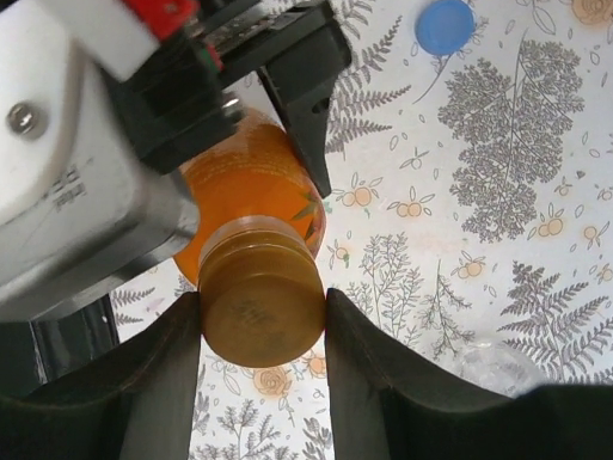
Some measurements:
Question: Which way would a fan aimed from the blue cap located at [447, 23] at the orange bottle located at [252, 250] push the air, right or left as seen by the camera?
Answer: Left

Question: Relative to the blue cap located at [447, 23], does the orange bottle located at [252, 250] belong to the foreground or the background of the shot?
Answer: The foreground

Question: If the blue cap located at [447, 23] is tapped gently on its right side as the camera sees it, so it shifts a bit, are the orange bottle located at [252, 250] and the blue cap located at [447, 23] further apart or closer together afterwards?
Answer: Closer together

Question: Suppose someone stood far beyond both objects, looking straight back toward the camera. Which would be nearer to them, the orange bottle located at [252, 250] or the blue cap located at [447, 23]?
Answer: The blue cap

